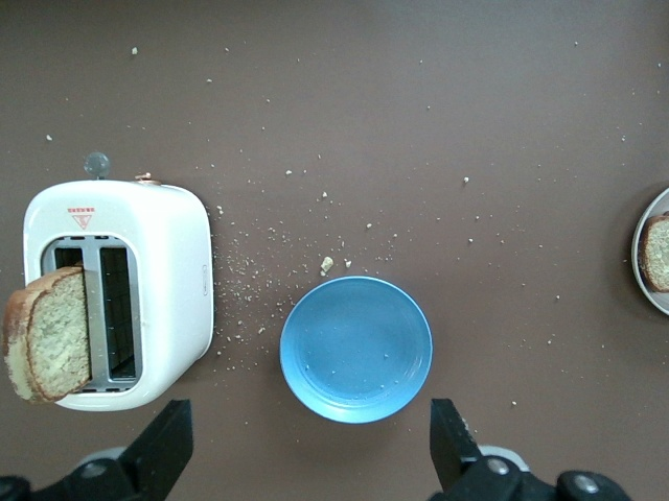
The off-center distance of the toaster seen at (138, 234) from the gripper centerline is 6.7 inches to the left.
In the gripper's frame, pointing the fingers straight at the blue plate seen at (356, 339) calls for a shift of 1.4 inches to the right and 3.3 inches down.
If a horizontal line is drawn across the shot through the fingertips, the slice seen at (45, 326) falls above it.
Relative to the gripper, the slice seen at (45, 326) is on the left.
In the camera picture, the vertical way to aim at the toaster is up.
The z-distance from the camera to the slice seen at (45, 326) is 12.9 inches.
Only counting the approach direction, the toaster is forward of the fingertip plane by 8.2 inches.
